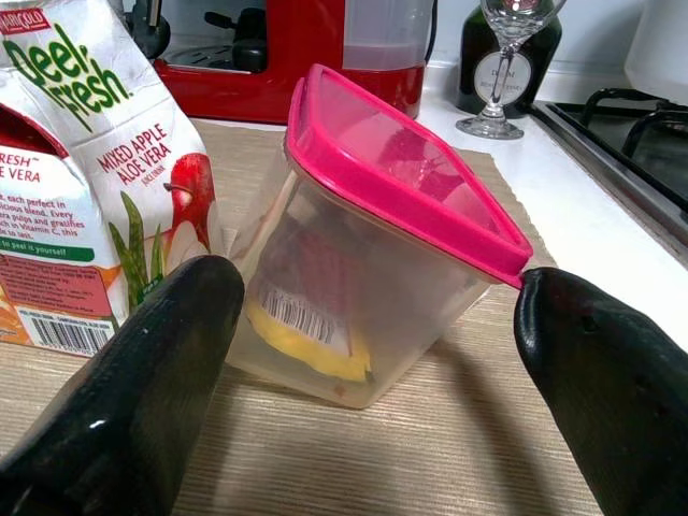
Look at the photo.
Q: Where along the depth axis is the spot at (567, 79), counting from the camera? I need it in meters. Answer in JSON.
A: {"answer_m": 0.510}
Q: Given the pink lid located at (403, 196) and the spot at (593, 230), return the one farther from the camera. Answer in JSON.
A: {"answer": "spot at (593, 230)"}
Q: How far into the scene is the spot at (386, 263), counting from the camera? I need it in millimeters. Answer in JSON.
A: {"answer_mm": 94}
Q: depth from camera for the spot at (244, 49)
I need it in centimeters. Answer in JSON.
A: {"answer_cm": 36.7}
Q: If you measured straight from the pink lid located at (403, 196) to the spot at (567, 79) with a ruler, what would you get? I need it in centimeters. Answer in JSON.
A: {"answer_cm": 53.5}
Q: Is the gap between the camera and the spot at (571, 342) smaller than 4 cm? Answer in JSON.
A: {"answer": false}
